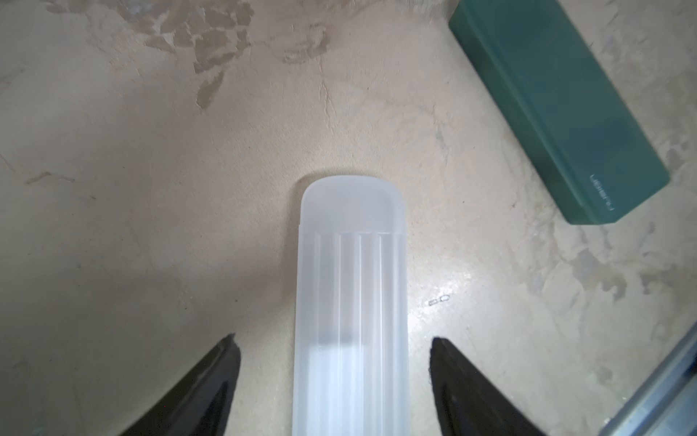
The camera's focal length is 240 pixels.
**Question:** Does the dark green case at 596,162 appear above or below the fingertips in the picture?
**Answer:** above

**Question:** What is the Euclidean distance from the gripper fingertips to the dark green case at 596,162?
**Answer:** 23.1 cm

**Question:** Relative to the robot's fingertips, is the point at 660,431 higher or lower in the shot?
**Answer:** lower

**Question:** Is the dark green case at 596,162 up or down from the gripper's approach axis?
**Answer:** up

